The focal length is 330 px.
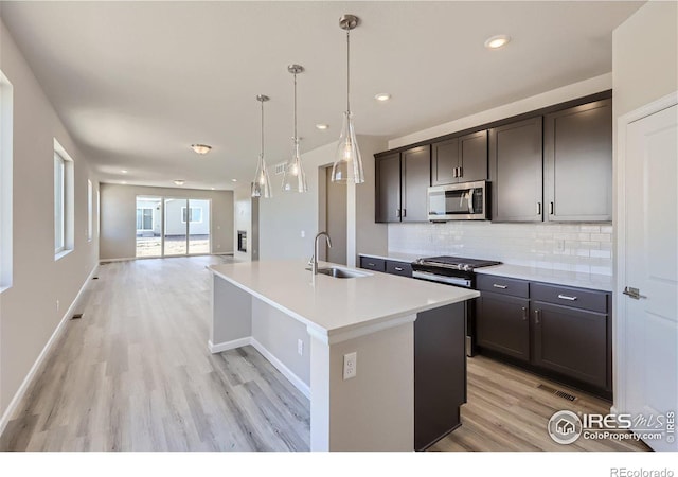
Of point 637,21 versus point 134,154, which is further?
point 134,154

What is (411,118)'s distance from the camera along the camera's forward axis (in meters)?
3.95

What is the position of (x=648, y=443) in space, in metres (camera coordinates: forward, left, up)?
(1.87, -1.78, -1.17)

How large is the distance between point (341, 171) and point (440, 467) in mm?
1702

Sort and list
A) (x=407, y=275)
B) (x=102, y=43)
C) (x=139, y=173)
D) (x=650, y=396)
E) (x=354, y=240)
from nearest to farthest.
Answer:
(x=650, y=396) < (x=102, y=43) < (x=407, y=275) < (x=354, y=240) < (x=139, y=173)

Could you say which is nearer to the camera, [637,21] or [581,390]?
[637,21]

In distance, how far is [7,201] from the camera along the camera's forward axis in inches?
90.6

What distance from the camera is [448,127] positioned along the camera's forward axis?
413cm

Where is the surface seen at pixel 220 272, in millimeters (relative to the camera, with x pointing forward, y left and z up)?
(2855, 1032, -301)

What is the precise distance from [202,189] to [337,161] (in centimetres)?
1090

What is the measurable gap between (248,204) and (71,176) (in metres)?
5.18

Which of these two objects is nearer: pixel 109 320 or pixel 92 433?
pixel 92 433

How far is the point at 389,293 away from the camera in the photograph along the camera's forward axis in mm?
2057

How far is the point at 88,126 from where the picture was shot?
434 cm

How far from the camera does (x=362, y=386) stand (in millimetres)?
1588

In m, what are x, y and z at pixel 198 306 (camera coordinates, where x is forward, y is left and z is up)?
(5.02, 2.16, -1.05)

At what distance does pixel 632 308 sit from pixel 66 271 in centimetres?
598

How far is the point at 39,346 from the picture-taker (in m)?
3.02

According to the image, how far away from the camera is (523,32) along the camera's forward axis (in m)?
2.19

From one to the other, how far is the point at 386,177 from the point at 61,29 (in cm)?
357

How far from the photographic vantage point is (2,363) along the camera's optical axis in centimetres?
216

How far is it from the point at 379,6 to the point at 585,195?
2.19 metres

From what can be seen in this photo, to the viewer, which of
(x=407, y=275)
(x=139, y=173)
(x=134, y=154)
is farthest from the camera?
(x=139, y=173)
